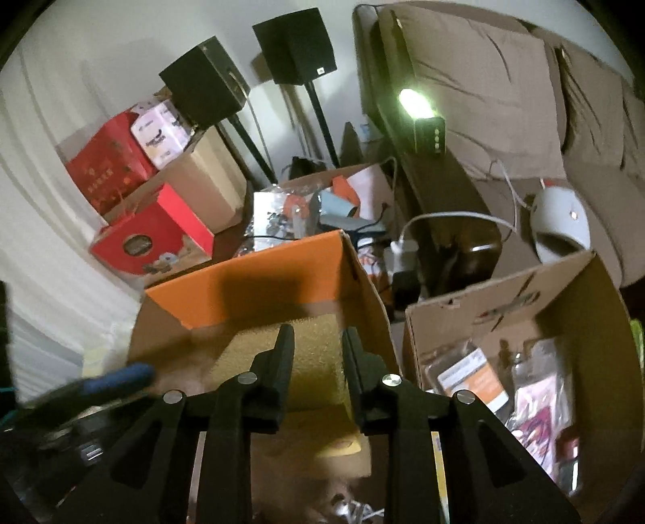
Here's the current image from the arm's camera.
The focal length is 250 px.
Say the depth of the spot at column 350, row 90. around 71.4 centimetres
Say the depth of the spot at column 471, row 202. around 31.1 centimetres
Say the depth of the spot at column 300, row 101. around 73.8 centimetres
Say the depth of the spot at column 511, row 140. around 44.3 centimetres
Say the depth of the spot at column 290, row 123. around 80.8 centimetres
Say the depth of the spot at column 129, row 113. around 40.5 centimetres
